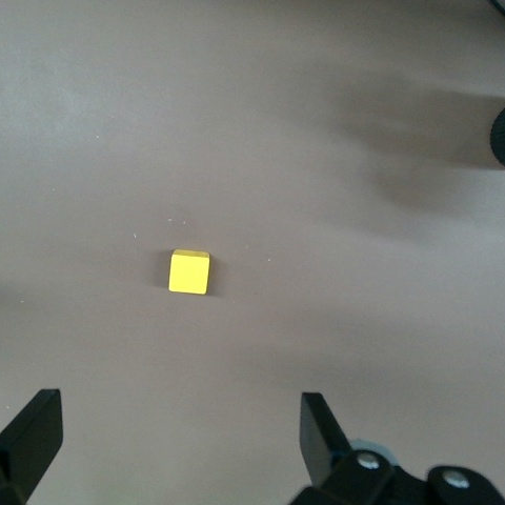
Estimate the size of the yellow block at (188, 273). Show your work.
Real span ~ 5.5 cm
Edge pixels: (187, 293), (191, 251)
Apparent span = sqrt((191 - 187)**2 + (293 - 251)**2) = 42 px
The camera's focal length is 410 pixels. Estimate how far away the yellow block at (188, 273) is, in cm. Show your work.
Depth = focal length * real span / apparent span = 410 * 5.5 / 42 = 53.7 cm
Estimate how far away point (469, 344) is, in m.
0.602
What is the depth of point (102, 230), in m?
0.573
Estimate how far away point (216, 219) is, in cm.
57.1
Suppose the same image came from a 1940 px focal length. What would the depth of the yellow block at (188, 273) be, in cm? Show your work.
Depth = focal length * real span / apparent span = 1940 * 5.5 / 42 = 254.0 cm
